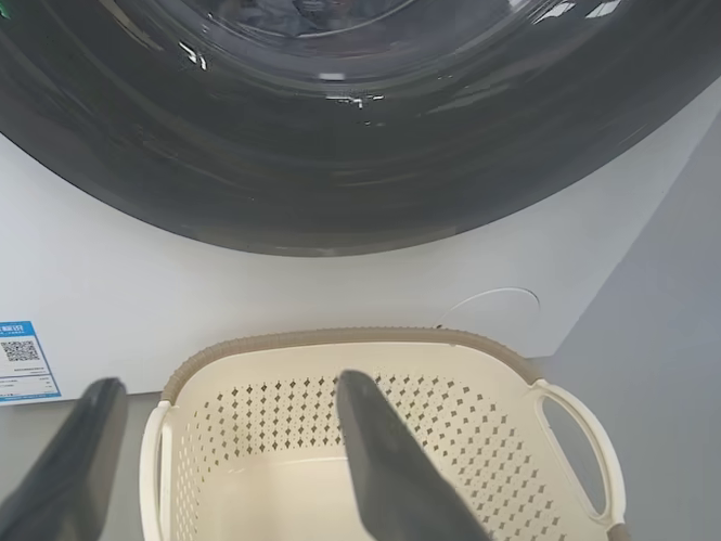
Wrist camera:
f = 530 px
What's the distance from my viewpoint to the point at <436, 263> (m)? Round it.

0.44 meters

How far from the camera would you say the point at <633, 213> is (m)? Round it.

0.47 meters

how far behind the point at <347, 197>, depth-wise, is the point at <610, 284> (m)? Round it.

0.41 meters

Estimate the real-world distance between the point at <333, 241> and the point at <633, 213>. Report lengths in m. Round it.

0.26 meters

